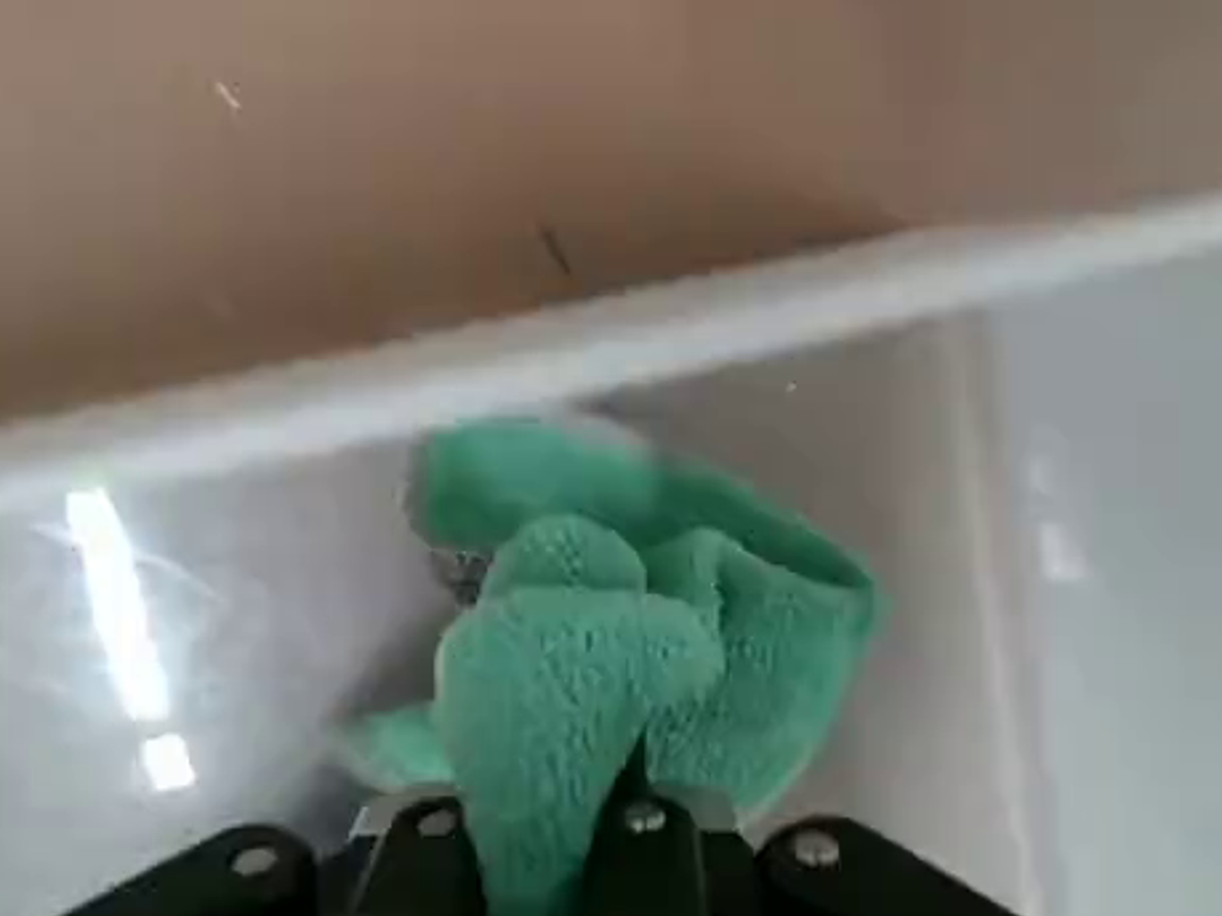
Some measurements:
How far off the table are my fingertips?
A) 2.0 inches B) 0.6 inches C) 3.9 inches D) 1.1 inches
A
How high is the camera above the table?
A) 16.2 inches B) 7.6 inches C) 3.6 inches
B
